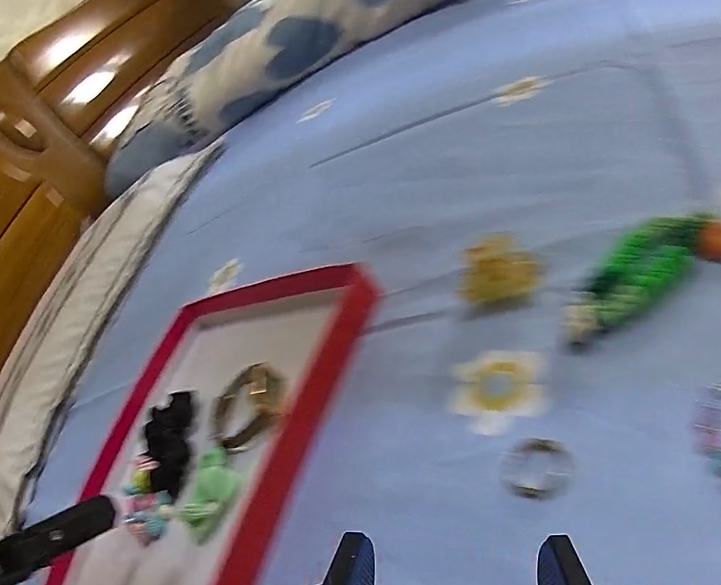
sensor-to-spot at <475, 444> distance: 20.4 centimetres
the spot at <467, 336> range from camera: 25.2 centimetres
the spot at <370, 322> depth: 30.8 centimetres
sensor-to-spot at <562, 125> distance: 33.5 centimetres
